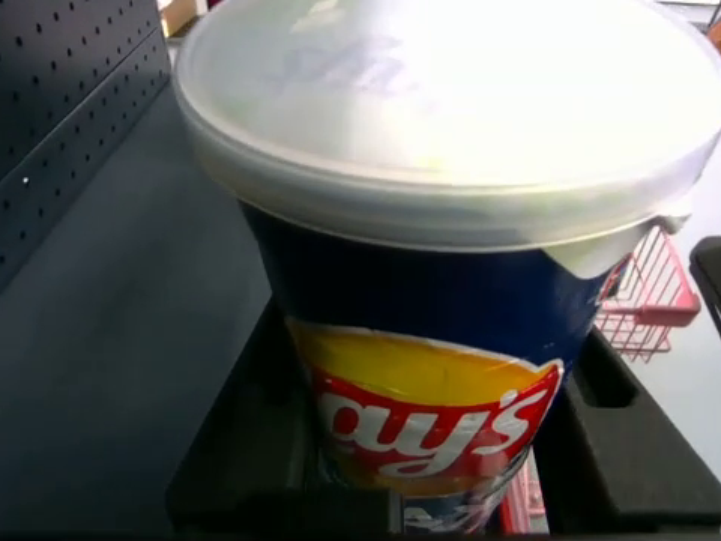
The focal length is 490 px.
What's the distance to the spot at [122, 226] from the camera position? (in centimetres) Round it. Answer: 39 centimetres
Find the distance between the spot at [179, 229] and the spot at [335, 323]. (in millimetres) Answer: 343 millimetres
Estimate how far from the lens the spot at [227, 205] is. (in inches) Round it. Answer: 16 inches
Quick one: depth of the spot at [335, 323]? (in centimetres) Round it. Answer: 6 centimetres
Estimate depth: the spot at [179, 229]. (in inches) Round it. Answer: 15 inches
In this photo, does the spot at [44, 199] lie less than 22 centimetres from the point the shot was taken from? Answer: no
